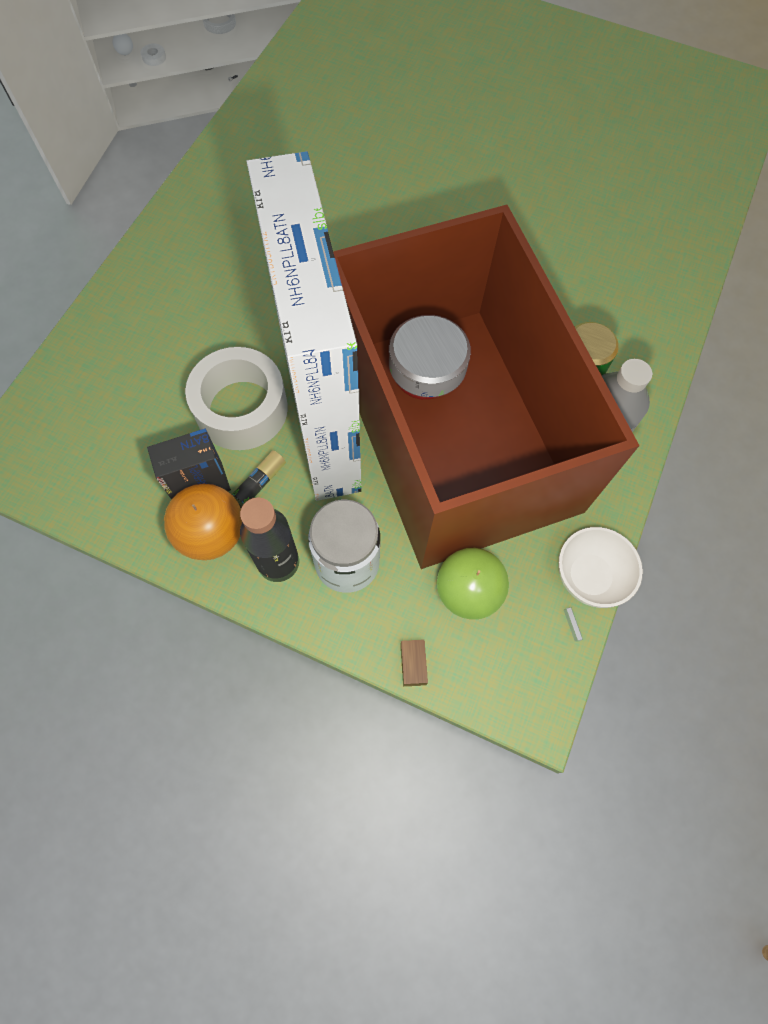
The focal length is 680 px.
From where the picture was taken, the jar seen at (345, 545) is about 25.4 inches away.
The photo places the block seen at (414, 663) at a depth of 27.2 inches.
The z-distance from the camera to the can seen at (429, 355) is 27.8 inches.
